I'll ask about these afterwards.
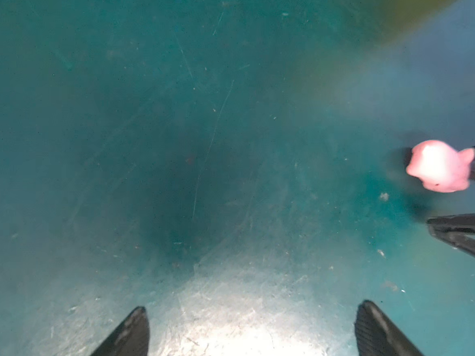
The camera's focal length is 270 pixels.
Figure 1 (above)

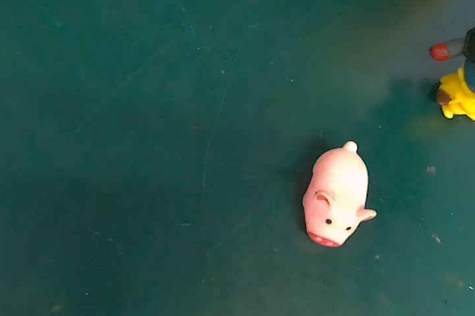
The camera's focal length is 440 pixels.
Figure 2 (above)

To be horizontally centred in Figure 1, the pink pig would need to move left.
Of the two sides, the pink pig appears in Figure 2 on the right.
